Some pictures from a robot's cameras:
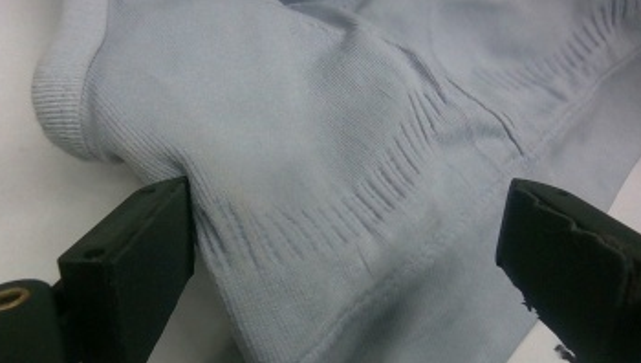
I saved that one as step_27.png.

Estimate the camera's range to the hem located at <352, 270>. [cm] 14.3
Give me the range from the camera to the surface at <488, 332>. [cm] 16.7
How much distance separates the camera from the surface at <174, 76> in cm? 14.1
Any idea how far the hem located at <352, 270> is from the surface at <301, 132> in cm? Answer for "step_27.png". 6.0
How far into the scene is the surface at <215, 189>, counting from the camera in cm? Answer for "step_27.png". 11.6
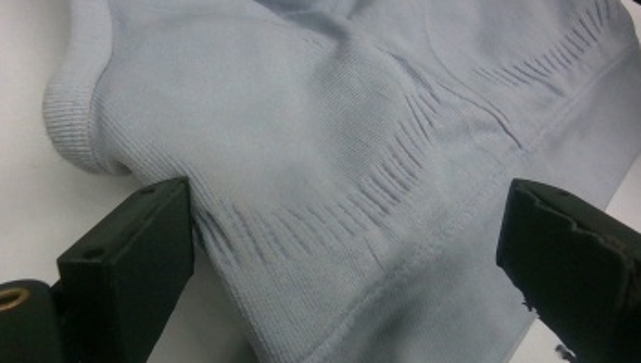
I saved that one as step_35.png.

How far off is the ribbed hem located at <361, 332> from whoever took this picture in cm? 13.7
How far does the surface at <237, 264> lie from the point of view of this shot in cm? 12.0
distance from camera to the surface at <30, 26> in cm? 18.8
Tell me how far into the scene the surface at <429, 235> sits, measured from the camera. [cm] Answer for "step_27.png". 17.2
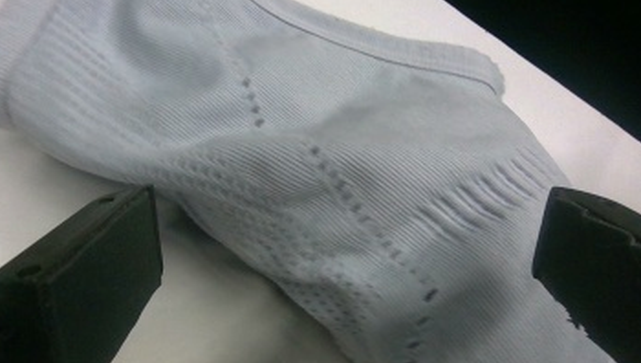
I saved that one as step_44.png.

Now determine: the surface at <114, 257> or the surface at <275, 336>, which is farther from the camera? surface at <275, 336>
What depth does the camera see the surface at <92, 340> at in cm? 6.6
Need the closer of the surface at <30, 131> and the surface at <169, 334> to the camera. surface at <30, 131>
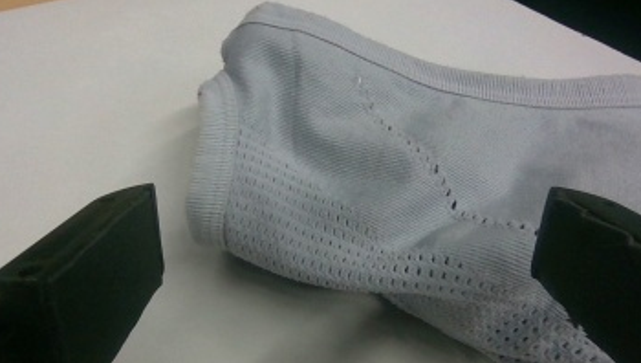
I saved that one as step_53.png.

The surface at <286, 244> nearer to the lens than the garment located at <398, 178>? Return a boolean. true
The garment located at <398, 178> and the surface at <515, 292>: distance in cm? 5.6
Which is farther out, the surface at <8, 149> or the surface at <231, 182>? surface at <8, 149>
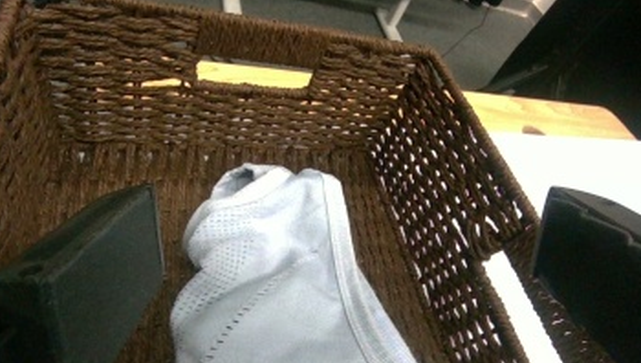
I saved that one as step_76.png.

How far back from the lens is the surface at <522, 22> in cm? 260.9
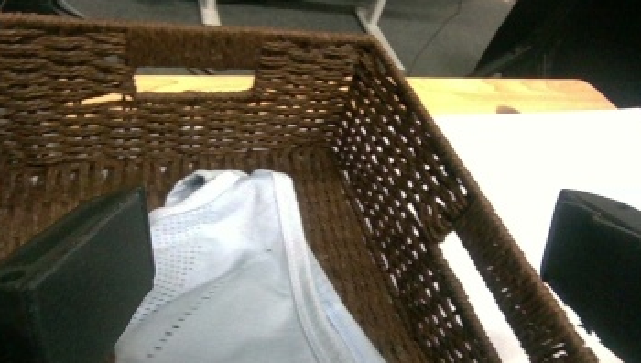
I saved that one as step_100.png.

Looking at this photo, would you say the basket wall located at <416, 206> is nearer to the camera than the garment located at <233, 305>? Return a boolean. false
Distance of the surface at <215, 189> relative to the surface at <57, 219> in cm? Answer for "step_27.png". 6.3
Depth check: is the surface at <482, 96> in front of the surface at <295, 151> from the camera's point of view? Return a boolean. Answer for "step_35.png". false
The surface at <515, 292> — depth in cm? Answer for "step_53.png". 11.6
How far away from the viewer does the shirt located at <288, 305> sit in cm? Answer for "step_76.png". 20.7
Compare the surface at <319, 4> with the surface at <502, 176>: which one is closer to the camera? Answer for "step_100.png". surface at <502, 176>
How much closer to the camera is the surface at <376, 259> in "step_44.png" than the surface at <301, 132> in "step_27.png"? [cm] 5.7
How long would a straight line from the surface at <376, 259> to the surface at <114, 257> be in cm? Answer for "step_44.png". 6.6
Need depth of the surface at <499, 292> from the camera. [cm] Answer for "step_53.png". 11.7
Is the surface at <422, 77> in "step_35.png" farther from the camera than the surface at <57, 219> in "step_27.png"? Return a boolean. true
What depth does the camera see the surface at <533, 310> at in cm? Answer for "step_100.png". 18.7
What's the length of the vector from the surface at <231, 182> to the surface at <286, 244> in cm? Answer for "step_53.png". 2.9
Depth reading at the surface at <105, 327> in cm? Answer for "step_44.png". 6.9
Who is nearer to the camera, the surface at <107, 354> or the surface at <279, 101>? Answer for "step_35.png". surface at <107, 354>
